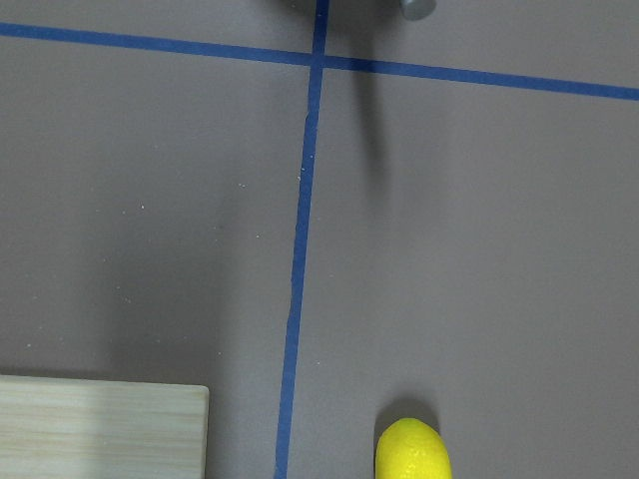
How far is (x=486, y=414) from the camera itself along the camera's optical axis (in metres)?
0.369

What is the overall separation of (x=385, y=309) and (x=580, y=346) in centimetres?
16.2

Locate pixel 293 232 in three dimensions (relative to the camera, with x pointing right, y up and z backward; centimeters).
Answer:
(-2.2, 0.5, -36.5)

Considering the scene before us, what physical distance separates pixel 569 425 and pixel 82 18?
0.506 m

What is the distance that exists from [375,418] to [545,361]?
0.475ft

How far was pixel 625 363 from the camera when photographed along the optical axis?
376 mm

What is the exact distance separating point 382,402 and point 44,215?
0.301m

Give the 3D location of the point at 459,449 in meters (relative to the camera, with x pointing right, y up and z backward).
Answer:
(0.110, -0.168, -0.367)

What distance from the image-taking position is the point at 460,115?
0.375m

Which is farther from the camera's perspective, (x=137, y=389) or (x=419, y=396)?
(x=419, y=396)

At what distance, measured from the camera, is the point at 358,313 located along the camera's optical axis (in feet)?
1.200

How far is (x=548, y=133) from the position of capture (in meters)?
0.378

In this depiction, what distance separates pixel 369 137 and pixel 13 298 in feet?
0.997

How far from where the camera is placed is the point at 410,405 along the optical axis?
36.6 cm

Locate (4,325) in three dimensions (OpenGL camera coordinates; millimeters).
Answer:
(-242, -67, -352)

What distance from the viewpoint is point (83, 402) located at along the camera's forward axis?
34.1 centimetres

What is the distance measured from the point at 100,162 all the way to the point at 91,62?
79 mm

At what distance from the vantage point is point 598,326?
37.5 cm

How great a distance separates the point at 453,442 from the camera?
36.7 cm
